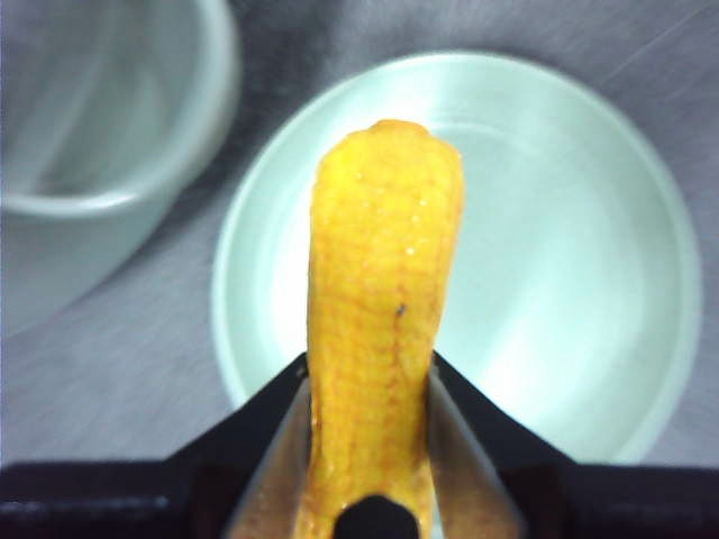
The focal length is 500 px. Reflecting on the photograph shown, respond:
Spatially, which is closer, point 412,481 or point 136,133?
point 412,481

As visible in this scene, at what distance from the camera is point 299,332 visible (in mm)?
234

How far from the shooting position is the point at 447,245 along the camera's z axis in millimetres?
107

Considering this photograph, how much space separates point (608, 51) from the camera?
0.24 metres

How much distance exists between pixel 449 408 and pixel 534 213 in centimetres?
15.7

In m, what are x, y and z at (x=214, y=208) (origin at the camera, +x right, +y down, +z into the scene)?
(-0.072, -0.028, 0.236)

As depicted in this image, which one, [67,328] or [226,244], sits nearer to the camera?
[226,244]

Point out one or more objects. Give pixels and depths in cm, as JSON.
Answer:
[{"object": "corn", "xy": [382, 304], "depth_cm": 10.2}, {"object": "plate", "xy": [562, 282], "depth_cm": 23.8}]

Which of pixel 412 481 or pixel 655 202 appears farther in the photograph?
pixel 655 202

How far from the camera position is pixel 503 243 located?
23.7cm

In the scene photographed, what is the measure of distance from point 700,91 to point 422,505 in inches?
9.34

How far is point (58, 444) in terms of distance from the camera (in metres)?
0.24

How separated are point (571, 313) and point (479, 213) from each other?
0.06m

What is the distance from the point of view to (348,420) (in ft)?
0.35

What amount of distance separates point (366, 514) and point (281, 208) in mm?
160

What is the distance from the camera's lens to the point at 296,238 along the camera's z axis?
0.23m

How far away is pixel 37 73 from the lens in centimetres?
22.6

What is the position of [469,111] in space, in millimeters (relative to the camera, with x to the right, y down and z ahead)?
(45, -69, 225)
